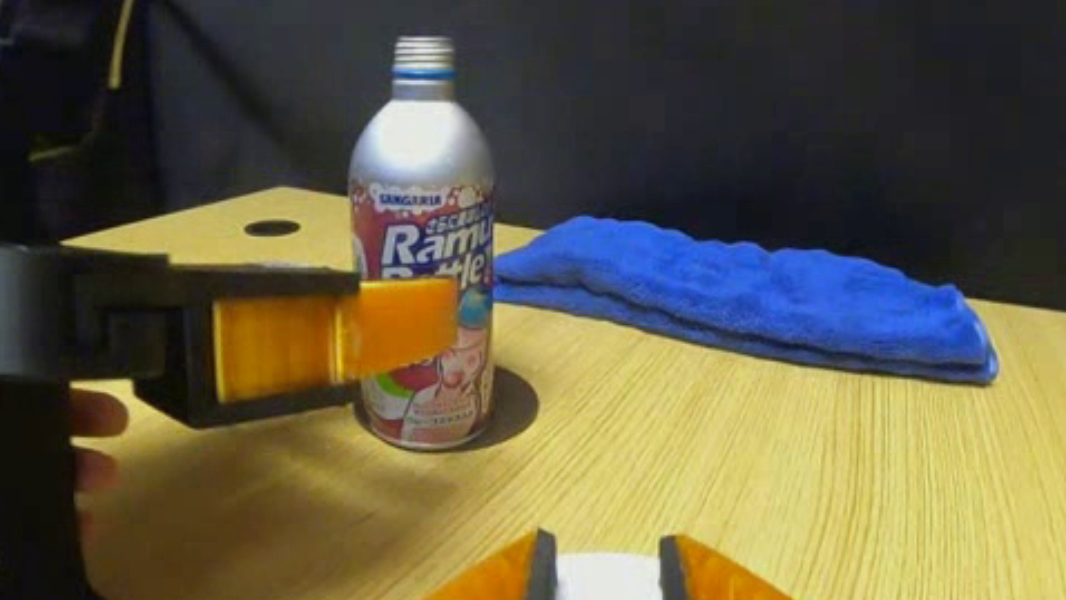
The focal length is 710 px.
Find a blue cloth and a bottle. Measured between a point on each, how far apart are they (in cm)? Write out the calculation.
Blue cloth: pixel (817, 306), depth ≈ 46.3 cm
Bottle: pixel (420, 172), depth ≈ 26.1 cm
Offset across the image ≈ 22.8 cm
Depth offset = 46.3 − 26.1 = 20.2 cm
Distance = √(offset across the image² + depth offset²) = √(22.8² + 20.2²) = 30.5 cm
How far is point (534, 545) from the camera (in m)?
0.142
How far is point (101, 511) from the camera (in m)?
0.226
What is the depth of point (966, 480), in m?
0.292
